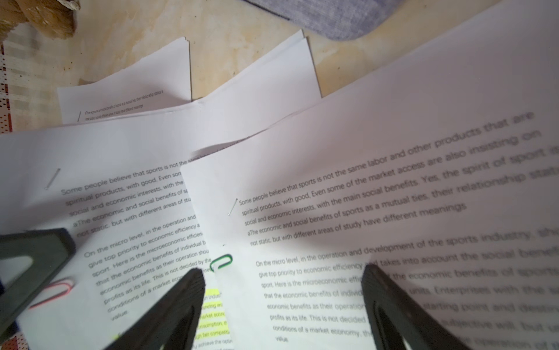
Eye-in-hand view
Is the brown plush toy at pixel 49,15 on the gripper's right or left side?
left
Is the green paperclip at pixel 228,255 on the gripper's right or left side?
left
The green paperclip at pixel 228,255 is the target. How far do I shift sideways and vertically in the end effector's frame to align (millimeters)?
left 40, down 27
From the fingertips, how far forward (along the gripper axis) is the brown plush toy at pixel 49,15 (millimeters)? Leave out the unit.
208
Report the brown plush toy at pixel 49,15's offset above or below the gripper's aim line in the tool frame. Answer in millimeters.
up 137
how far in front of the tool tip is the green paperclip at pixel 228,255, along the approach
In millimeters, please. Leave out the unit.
40
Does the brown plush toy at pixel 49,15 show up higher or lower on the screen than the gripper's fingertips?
higher
